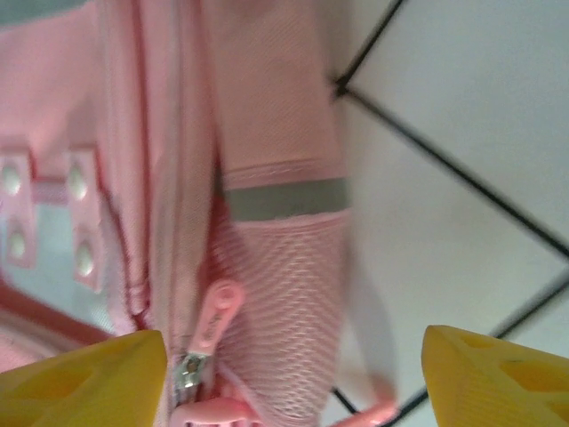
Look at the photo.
### So which is further, pixel 406,60 or pixel 348,401?
[A] pixel 406,60 [B] pixel 348,401
[B]

### Checking: how far is pixel 227,116 from my camera right now?
[A] 54 millimeters [B] 112 millimeters
[B]

### Looking from the camera, how much further away is pixel 108,223 than pixel 455,83?
[A] 4 millimeters [B] 8 millimeters [C] 14 millimeters [D] 27 millimeters
[D]

### Estimate the camera's range to pixel 159,211.
[A] 79 millimeters [B] 127 millimeters
[B]

### What is the Euclidean distance between pixel 159,211 and pixel 227,116?
[A] 80 millimeters [B] 43 millimeters
[B]

